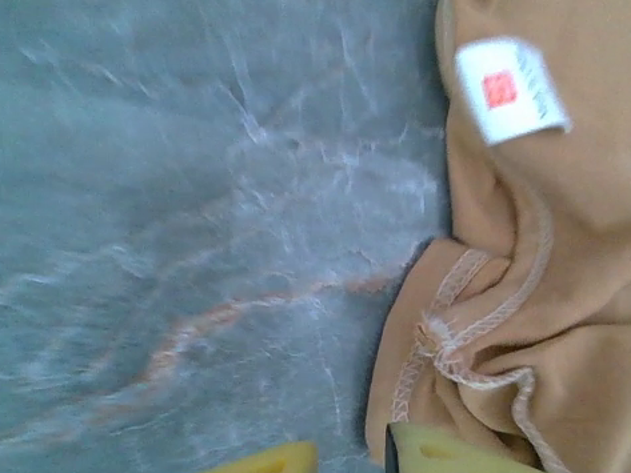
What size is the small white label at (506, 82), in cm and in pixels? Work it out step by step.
Physical size ~ 2.7 cm
Opposite edges: (488, 40), (528, 133)
Size in the image = sqrt((528 - 488)**2 + (133 - 40)**2) = 101 px
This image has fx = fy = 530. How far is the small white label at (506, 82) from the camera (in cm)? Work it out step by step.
Distance from the camera = focal length * physical size / size in the image = 530 * 2.7 / 101 = 14.2 cm
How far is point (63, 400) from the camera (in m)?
0.135
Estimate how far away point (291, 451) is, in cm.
8.2
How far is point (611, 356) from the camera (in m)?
0.133
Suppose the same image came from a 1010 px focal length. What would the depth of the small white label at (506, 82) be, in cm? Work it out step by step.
Distance from the camera = focal length * physical size / size in the image = 1010 * 2.7 / 101 = 27.0 cm
